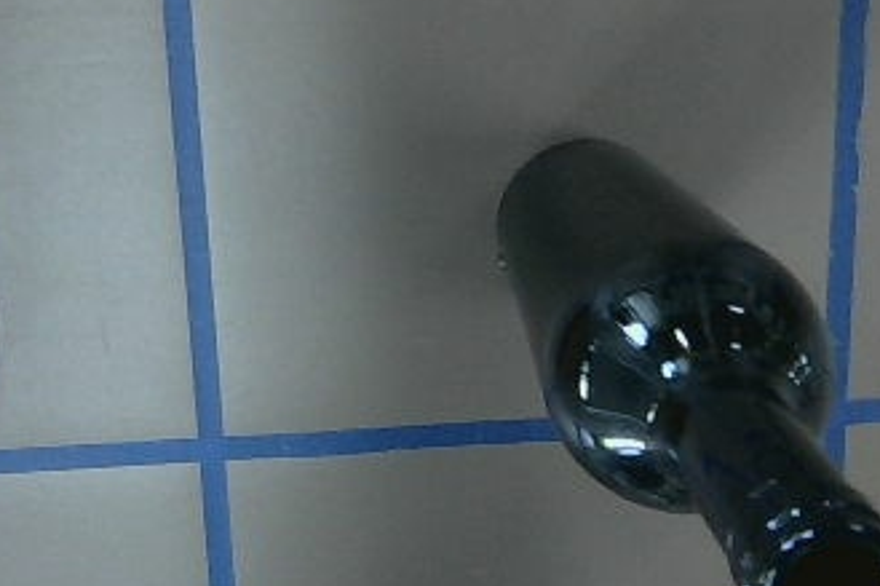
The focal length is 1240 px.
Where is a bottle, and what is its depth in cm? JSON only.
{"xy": [675, 341], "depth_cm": 29.2}
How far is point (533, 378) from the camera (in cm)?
47.7
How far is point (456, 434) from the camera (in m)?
0.48
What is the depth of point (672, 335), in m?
0.29
